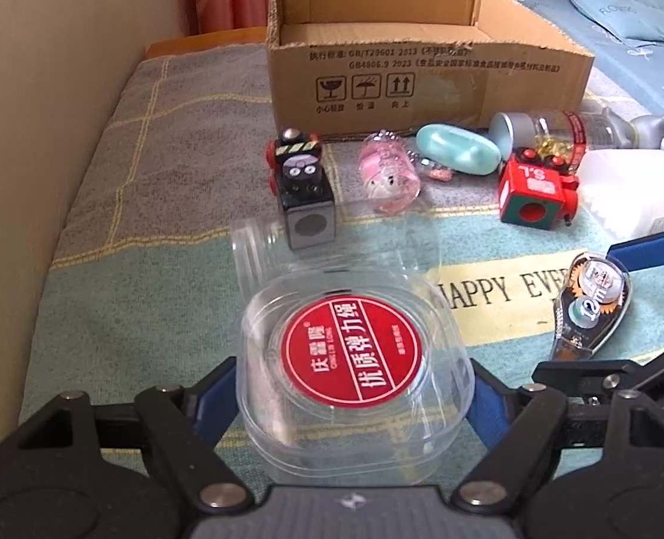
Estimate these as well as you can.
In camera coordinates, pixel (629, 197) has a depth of 22.6 cm.
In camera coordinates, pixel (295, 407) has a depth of 11.9 cm.
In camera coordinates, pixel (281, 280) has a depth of 14.9 cm.
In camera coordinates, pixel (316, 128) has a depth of 30.4 cm.
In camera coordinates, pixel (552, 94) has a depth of 29.8 cm.
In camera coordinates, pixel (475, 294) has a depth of 22.5 cm.
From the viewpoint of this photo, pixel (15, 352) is 19.2 cm away.
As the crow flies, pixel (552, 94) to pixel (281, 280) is 28.0 cm.
